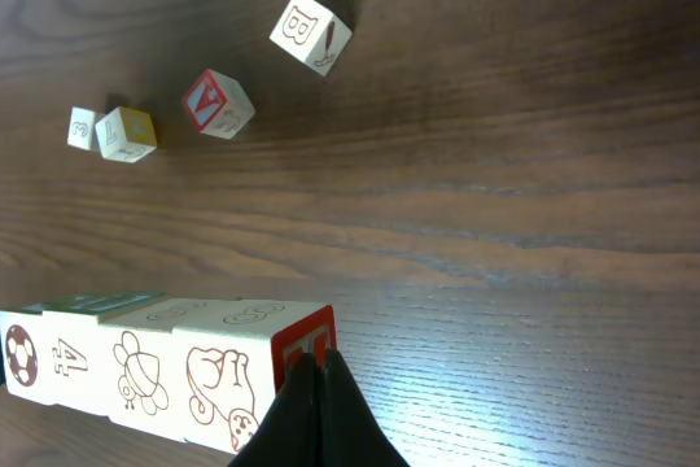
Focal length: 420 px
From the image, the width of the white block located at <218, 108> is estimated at 4.0 cm.
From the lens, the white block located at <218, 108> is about 26.3 cm away.
